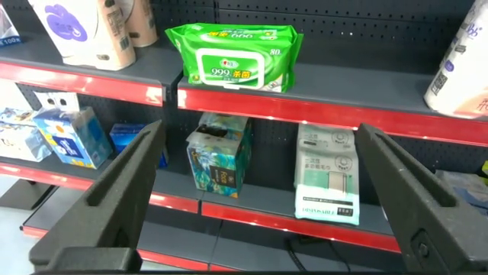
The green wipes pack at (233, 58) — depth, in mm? About 402 mm.
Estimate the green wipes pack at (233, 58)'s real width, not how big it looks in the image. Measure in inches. Close to 4.2 in.
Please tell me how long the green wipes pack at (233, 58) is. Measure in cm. Maybe 19.4 cm.
